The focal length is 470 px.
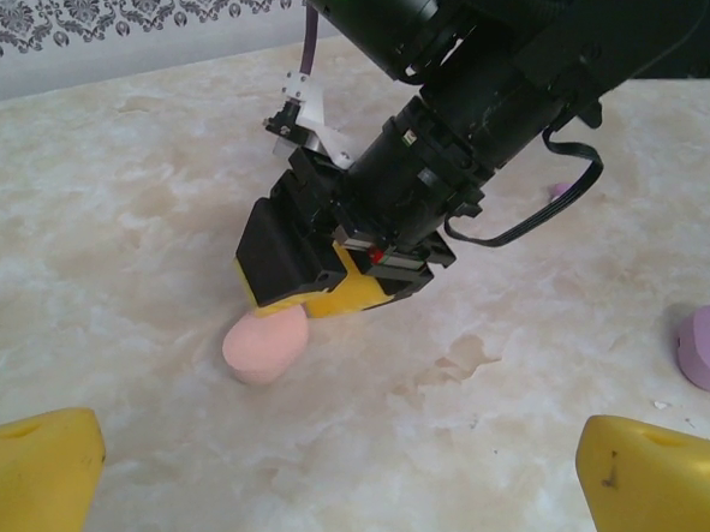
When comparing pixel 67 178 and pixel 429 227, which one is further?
pixel 67 178

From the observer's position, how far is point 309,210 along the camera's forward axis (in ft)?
0.76

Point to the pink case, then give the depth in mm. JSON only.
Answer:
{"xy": [266, 348], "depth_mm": 292}

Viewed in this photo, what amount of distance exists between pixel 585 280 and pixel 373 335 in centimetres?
17.7

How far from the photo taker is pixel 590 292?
36.7 cm

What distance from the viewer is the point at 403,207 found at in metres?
0.23

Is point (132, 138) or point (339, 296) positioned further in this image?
point (132, 138)

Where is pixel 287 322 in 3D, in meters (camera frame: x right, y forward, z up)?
(-0.043, 0.303, -0.036)

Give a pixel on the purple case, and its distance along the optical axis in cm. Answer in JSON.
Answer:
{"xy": [705, 348], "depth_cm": 31.8}

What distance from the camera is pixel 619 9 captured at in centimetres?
14.8

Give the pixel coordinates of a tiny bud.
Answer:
[559, 192]

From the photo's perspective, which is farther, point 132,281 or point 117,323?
point 132,281

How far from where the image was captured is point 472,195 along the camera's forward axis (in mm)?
230

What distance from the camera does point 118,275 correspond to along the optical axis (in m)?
0.35

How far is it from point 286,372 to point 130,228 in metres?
0.18

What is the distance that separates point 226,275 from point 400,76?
204 millimetres

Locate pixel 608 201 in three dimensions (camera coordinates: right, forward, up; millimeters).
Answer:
(228, 430, 58)

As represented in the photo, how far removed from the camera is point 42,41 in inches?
17.74

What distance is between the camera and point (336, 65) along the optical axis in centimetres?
53.6

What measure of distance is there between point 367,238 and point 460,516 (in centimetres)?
16.8
